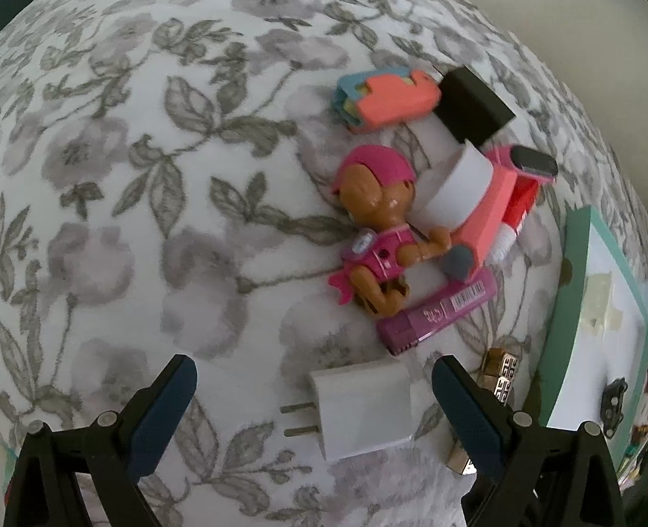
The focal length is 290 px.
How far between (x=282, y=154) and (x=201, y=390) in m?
0.13

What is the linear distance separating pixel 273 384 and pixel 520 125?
0.28m

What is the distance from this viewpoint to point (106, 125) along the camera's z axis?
12.9 centimetres

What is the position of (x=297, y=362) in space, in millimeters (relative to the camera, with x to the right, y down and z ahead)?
(-12, 47, 132)

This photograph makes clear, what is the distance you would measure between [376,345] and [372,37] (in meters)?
0.23

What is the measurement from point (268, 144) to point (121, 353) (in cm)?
13.4

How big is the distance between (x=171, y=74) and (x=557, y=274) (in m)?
0.32

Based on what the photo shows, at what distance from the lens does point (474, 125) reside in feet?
0.51

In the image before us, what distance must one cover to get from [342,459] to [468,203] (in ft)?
0.47

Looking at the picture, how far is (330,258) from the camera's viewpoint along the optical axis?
14.3 centimetres

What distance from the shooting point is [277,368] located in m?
0.13

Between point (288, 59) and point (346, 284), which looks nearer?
point (346, 284)

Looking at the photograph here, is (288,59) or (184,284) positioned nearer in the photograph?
(184,284)

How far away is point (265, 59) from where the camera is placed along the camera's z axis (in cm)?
15.7

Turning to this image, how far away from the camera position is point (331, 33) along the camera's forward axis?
0.568ft

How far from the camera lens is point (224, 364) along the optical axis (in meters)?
0.12

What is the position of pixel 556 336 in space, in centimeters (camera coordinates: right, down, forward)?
(17.1, 5.1, 15.7)

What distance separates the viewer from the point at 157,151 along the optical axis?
5.26 inches

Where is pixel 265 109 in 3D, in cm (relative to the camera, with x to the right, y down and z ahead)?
(-3.3, -9.0, 15.0)

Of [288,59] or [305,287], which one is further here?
[288,59]

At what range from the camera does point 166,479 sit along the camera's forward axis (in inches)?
4.17
